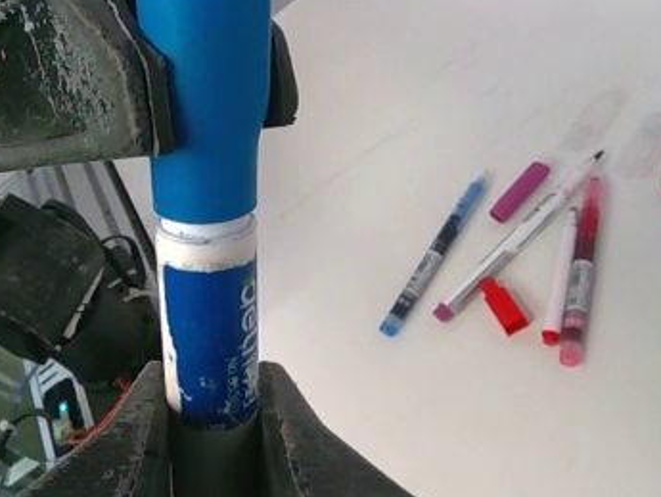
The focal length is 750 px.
**Say the depth of the surface at 320,367. Give it in mm. Format: JSON**
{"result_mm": 457}

**what is distance of the surface at 133,175 to the camera
Give it in mm. Format: JSON**
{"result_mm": 655}

**Please tell me the depth of the surface at 451,229 as seen from the camera. Give it in mm. Format: JSON**
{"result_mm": 467}

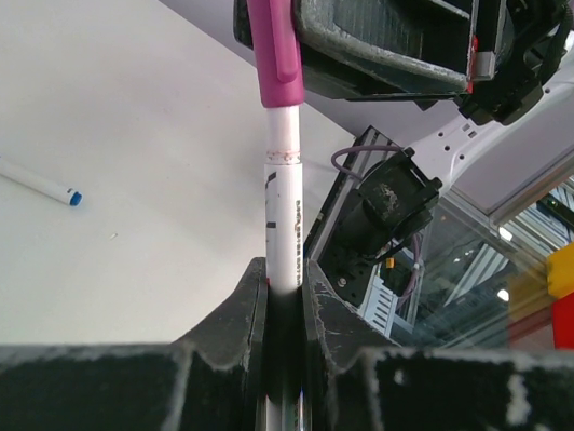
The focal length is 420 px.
**Say the depth of the surface at 125,245. Give it in mm. Format: JSON**
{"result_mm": 421}

**what is distance of the surface at 224,186 to the camera
Give it in mm. Format: JSON**
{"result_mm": 537}

**Please tell me the depth of the surface at 400,107 as seen from the camera. Give it in mm. Format: JSON**
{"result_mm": 770}

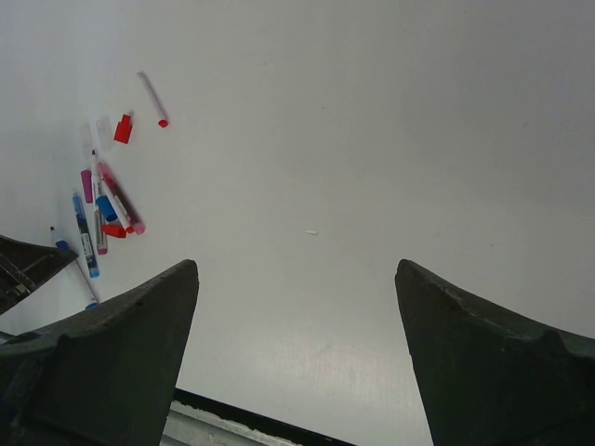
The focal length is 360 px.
**Say the depth of the surface at 489,149. Give it in mm. Format: JSON**
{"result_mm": 271}

**what is distance of the surface at 354,386 to the camera
Give it in mm. Format: JSON**
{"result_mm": 307}

**Please tell me the depth of the surface at 478,373 as seen from the camera. Give it in mm. Format: JSON**
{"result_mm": 82}

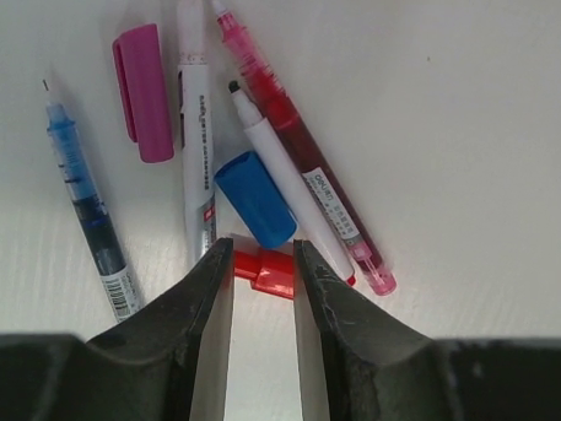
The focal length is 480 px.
**Say the depth of the surface at 467,158. Give it in mm. Format: JSON**
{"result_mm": 178}

**what is distance of the surface at 393,166 to the camera
Give it in mm. Format: JSON**
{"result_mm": 174}

**Please tell me the depth of the surface at 123,280 as seen from the camera. Give it in mm. Format: JSON**
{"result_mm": 163}

